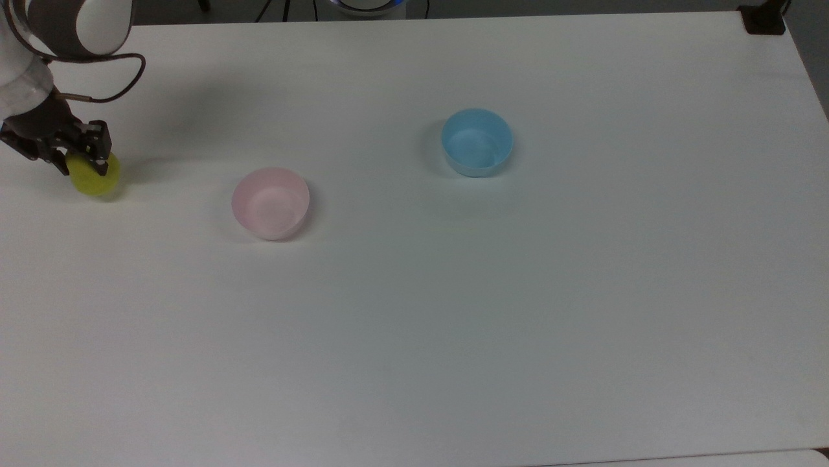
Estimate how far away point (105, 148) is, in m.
0.807
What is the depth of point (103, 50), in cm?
63.2
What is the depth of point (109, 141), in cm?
82.4
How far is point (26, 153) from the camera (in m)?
0.812
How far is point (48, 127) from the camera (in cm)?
73.5
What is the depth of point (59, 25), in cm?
59.3
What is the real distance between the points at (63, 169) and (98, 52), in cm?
30.2
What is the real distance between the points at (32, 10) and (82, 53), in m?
0.058
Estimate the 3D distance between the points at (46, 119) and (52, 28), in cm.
17.4
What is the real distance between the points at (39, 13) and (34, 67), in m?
0.109
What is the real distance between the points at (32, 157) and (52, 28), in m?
0.300
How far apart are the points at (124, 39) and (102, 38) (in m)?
0.035
